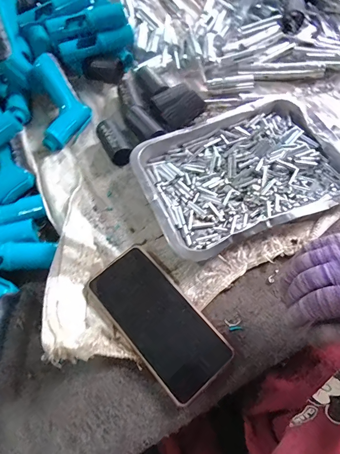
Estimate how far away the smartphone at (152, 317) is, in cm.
34.5
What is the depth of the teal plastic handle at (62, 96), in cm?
48.0
